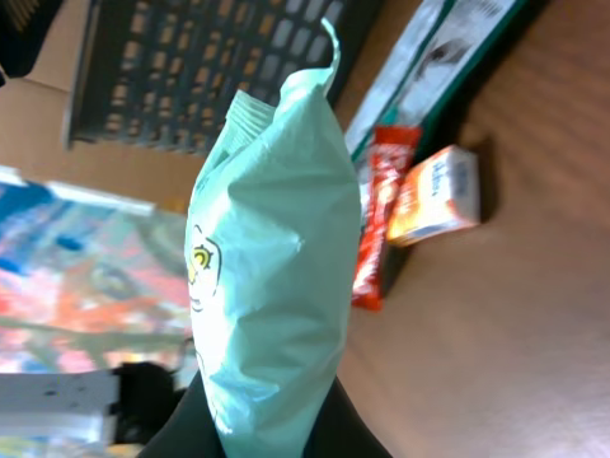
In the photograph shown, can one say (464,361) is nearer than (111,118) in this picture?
Yes

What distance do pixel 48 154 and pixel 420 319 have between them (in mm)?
831

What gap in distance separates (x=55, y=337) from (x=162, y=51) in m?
1.013

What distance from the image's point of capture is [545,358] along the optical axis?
23.8 cm

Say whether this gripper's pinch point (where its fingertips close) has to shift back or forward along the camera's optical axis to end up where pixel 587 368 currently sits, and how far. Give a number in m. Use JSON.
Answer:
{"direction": "forward", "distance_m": 0.126}

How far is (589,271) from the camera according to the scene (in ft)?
0.754

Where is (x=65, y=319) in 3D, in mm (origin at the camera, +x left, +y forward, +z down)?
(654, 1061, 249)

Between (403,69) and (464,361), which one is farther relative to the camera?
(403,69)

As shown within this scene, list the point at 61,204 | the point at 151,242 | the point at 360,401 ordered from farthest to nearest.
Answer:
the point at 151,242 > the point at 61,204 > the point at 360,401

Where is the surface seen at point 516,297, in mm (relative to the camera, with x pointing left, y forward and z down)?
(-125, 260, 41)

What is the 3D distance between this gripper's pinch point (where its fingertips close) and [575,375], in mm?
201

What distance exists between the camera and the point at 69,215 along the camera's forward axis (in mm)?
907

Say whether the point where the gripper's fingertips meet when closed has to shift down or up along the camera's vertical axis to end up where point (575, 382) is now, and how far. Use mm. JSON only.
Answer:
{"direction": "down", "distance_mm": 44}

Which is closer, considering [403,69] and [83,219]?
[403,69]

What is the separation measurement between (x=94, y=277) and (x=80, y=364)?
33.5 centimetres

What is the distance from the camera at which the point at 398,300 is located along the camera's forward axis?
34.3cm

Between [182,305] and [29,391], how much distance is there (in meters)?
0.751

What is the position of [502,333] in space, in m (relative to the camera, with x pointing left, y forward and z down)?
(-0.118, 0.262, 0.063)

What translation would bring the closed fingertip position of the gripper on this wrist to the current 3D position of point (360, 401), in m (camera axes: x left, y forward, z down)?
(-0.056, 0.262, 0.112)

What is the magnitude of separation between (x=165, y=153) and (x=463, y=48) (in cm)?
73.7

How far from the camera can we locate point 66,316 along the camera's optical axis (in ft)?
3.456

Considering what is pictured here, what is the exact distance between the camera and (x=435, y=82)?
0.309 meters

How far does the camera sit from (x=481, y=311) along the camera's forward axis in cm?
27.8

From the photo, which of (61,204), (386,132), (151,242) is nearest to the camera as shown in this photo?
(386,132)

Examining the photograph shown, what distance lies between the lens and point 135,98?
39.9cm

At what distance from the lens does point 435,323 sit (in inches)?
12.09

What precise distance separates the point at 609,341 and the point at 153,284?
3.399 feet
